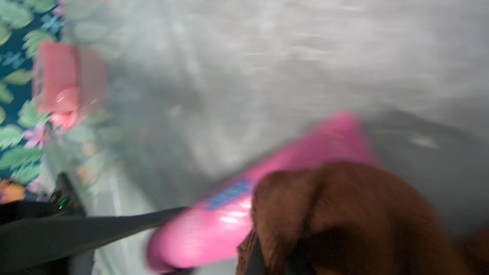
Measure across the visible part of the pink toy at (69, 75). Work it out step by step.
Physical span: about 13.9 cm
Endpoints: (62, 126), (74, 48)
Span in pixels = sqrt((74 - 62)^2 + (126 - 48)^2) = 79 px
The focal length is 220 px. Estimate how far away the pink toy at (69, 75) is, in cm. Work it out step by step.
Depth = focal length * physical span / span in pixels = 220 * 13.9 / 79 = 38.7 cm
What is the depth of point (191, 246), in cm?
12.1
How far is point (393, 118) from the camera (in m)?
0.091
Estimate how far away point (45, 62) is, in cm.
36.4
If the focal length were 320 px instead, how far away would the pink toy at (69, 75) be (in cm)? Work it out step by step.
Depth = focal length * physical span / span in pixels = 320 * 13.9 / 79 = 56.3 cm
